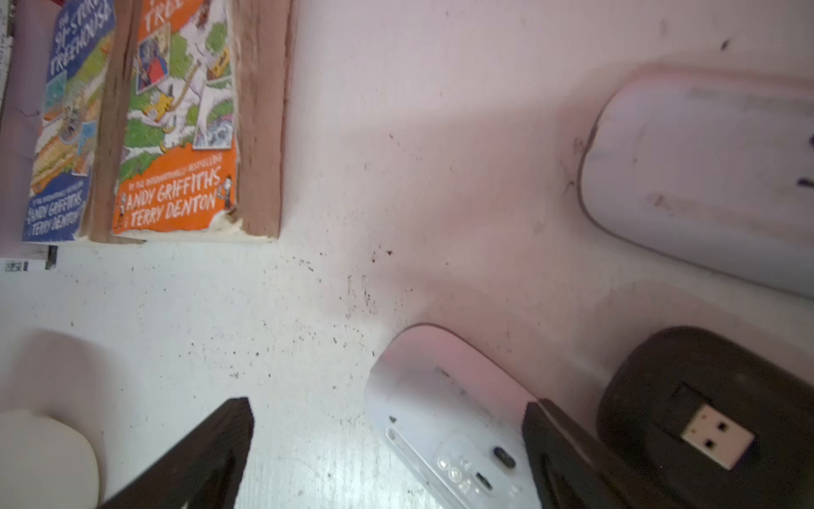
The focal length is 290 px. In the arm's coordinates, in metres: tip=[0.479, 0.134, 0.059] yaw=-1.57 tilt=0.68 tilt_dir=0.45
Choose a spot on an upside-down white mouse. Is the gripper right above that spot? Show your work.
Upside-down white mouse: at (444, 418)
Spot straight below the gripper: (413, 394)
Offset right in the image ≈ 0.013 m
Offset up in the image ≈ -0.007 m
Image right, in the arm's axes = (cos(yaw), sin(yaw)) = (cos(-1.57), sin(-1.57)) = (0.001, -1.000)
Image up, in the arm's axes = (-sin(yaw), cos(yaw)) = (1.000, 0.001)
Move = offset right * image right + offset up * image up = 0.013 * (0.001, -1.000) + (-0.007) * (1.000, 0.001) = (-0.007, -0.013) m
New position = tip + move = (0.479, 0.134) + (-0.007, -0.013) = (0.472, 0.121) m
Length of the move = sqrt((-0.007)^2 + (-0.013)^2) = 0.015 m
Lined up (within 0.02 m)? 0.015 < 0.02, so yes
